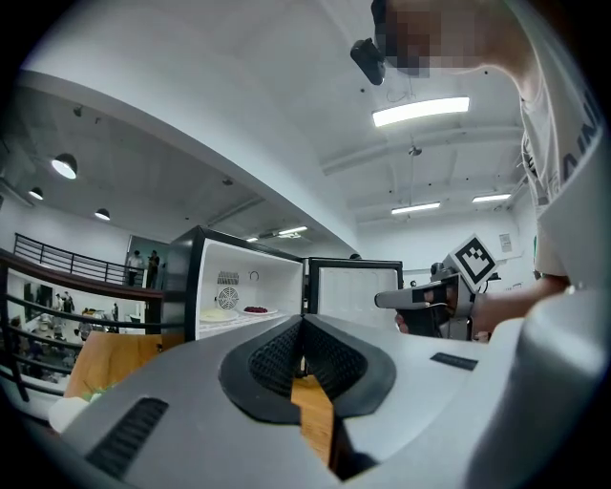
distance from the surface at [191, 255] to the shelf plates located at [256, 308]? A rough figure will do. -> Best guess: 0.3m.
When you look at this picture and think about how far things are from the camera, which would you say is nearer, the surface at [391, 298] or the shelf plates located at [256, 308]? -> the surface at [391, 298]
Please give distance of the surface at [303, 227] from the surface at [391, 298]. A rough figure will do. -> My estimate is 4.6m.
Tell me the distance from the viewpoint to the surface at [266, 284]. A rough figure will do. -> 0.6m from the camera.
